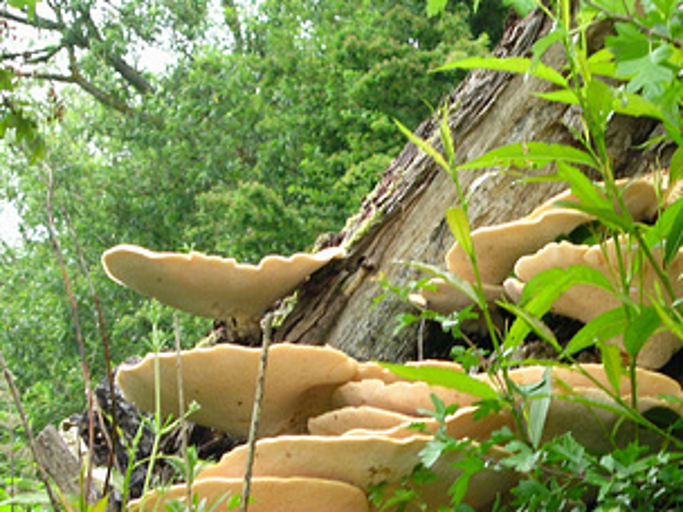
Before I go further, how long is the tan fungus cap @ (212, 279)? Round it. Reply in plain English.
Best guess, 0.3 metres.

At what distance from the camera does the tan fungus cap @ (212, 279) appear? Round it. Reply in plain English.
Looks like 2.1 metres.

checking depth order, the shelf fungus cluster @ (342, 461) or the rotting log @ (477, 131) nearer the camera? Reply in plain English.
The shelf fungus cluster is nearer.

